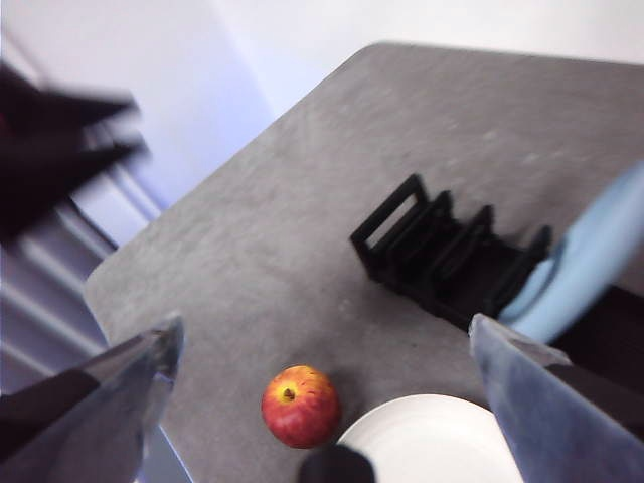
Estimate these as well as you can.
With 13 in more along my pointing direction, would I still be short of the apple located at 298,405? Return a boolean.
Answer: False
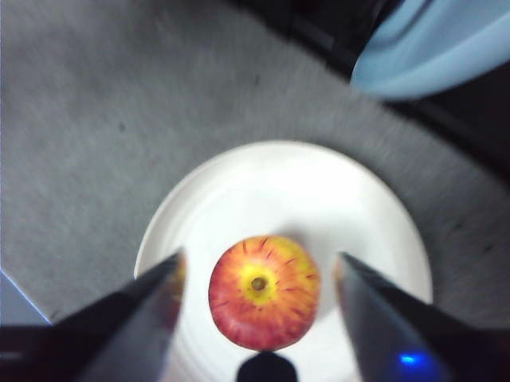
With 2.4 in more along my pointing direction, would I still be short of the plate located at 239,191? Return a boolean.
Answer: True
